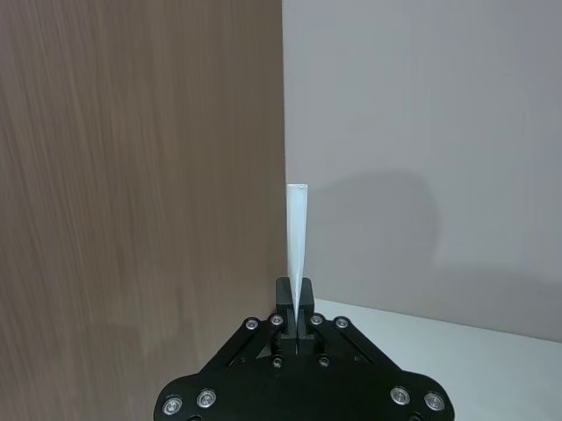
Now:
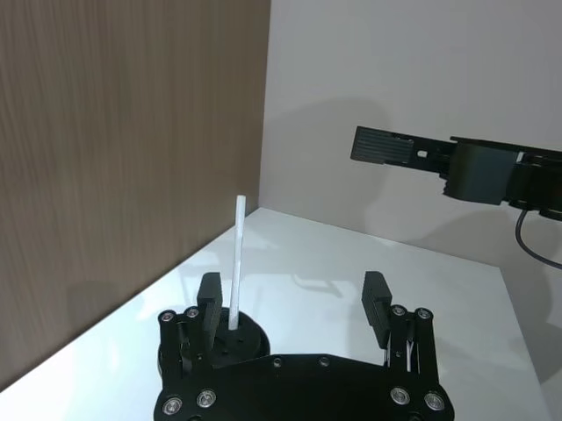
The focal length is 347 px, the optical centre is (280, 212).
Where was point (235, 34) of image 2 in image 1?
[258, 127]
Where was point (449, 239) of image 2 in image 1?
[525, 320]
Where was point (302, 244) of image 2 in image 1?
hidden
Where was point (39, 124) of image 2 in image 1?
[46, 301]
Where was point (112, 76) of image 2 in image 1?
[132, 214]
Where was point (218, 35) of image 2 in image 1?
[241, 134]
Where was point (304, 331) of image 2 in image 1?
out of view
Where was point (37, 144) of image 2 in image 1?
[44, 325]
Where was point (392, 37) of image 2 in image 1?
[429, 108]
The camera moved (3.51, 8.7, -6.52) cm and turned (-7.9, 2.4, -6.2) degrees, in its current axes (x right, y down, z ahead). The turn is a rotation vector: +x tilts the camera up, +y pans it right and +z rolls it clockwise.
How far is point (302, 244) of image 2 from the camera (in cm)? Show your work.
Same point in image 1: hidden, so can't triangulate
Depth: about 66.7 cm
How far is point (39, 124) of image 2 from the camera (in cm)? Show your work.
Same point in image 1: (46, 301)
Lens distortion: small
With the camera's turn undone = (46, 301) rotated by (7.9, -2.4, 6.2) degrees = (24, 227)
Disparity in y = 227 - 124 = 103 px
Pixels from centre = 227 - 212 = 15 px
Depth = (focal length * move down - pixels from centre * move ahead) / disparity = (347 * 8.7 - 15 * (-6.52)) / 103 = (3018.9 - (-97.8)) / 103 = 3116.7 / 103 = 30.3 cm
